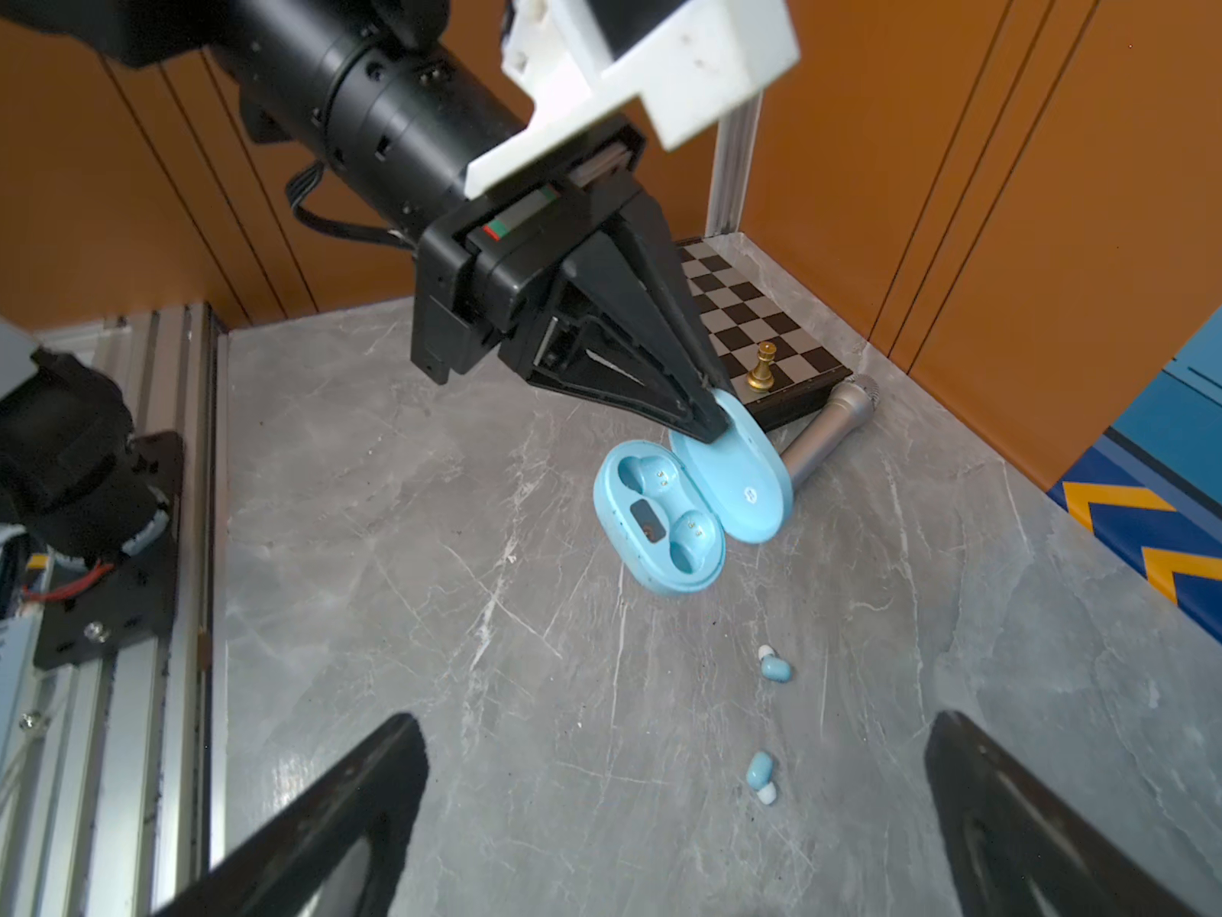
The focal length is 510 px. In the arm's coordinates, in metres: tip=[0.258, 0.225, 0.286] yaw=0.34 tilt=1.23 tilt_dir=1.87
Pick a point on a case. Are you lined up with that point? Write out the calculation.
Case: at (663, 520)
Where the gripper would land, going straight down: (617, 895)
Error right in the picture ≈ 0.002 m
Error up in the picture ≈ 0.081 m
Picture right, in the arm's axes = (cos(yaw), sin(yaw)) = (cos(0.34), sin(0.34)) = (0.943, 0.333)
Picture up, in the arm's axes = (-sin(yaw), cos(yaw)) = (-0.333, 0.943)
Move = error right × picture right + error up × picture up = 0.002 × (0.943, 0.333) + 0.081 × (-0.333, 0.943) = (-0.025, 0.077) m
New position = tip + move = (0.258, 0.225) + (-0.025, 0.077) = (0.233, 0.302) m
Distance to move = √((-0.025)² + 0.077²) = 0.081 m
Lined up (within 0.02 m)? 0.081 ≥ 0.02, so no
